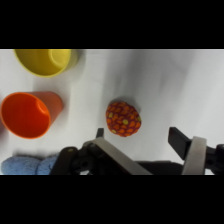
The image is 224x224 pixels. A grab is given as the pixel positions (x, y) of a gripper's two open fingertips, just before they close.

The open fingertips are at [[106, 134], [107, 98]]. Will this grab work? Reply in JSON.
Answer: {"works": false, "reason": "slips"}

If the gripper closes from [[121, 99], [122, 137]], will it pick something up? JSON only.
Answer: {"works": true}

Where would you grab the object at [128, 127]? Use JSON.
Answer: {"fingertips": [[119, 137], [125, 100]]}

